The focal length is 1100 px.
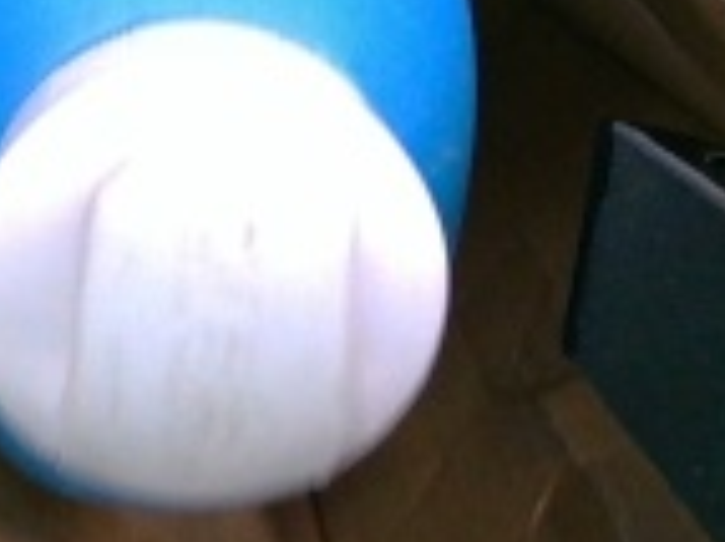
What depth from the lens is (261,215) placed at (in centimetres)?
6.4

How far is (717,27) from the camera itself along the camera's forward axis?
10.4cm

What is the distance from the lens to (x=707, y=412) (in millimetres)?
93

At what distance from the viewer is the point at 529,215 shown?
198mm

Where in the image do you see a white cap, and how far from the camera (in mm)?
(200, 184), 63 mm

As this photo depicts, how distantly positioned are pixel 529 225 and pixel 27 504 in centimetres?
10.1

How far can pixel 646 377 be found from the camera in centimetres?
10.0

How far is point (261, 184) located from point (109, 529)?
0.296ft

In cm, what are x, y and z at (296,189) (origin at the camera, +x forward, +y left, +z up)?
(6.4, 0.4, 0.5)

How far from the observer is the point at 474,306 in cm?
19.9

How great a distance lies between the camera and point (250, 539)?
169 millimetres

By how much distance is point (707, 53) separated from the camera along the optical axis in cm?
10.4

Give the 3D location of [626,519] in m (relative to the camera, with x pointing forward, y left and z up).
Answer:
(0.146, -0.030, -0.029)
